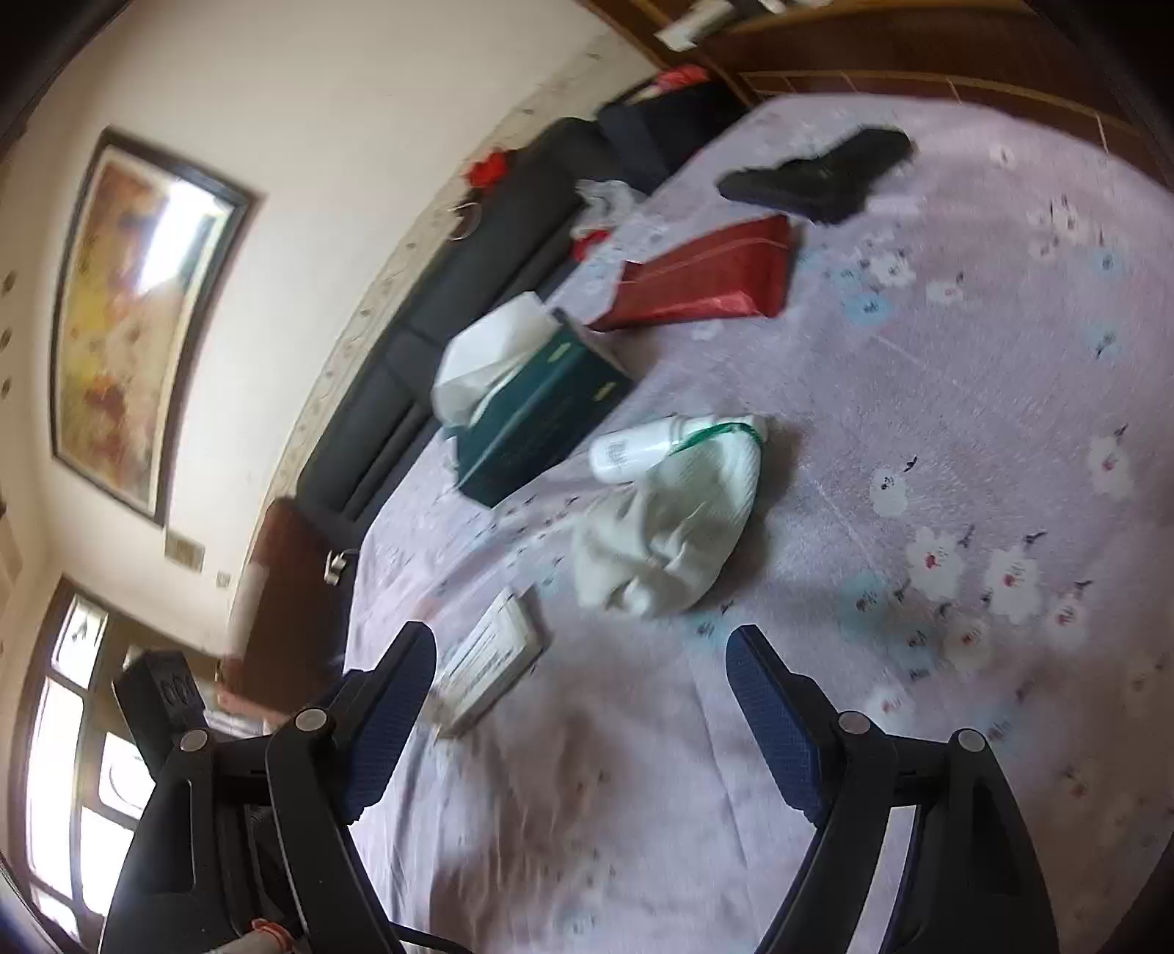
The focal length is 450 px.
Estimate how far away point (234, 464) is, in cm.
166.5
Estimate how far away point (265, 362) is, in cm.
139.5
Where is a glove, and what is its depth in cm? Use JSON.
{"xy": [668, 528], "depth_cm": 16.7}
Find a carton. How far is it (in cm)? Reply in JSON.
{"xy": [491, 660], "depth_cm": 26.4}
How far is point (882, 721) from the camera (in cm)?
11.2
